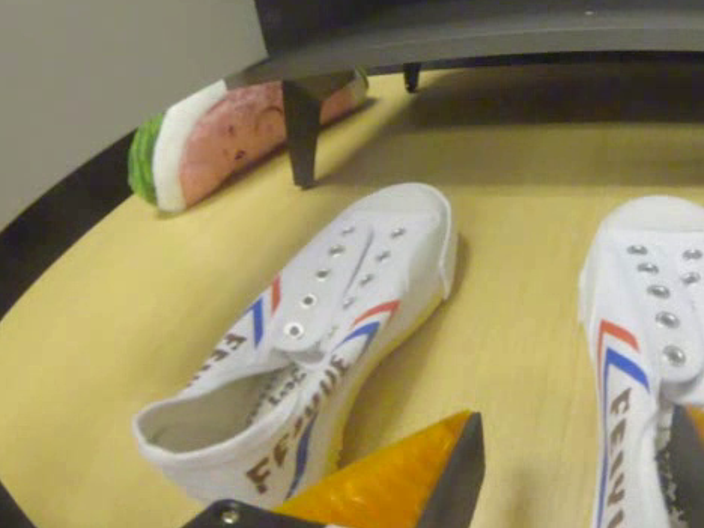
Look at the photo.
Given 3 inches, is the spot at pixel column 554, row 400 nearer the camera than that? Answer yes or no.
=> no
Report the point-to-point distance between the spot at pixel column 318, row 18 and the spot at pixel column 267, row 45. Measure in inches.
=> 3.0
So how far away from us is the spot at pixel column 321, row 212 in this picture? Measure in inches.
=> 14.4
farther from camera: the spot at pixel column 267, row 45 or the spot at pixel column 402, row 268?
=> spot at pixel column 267, row 45
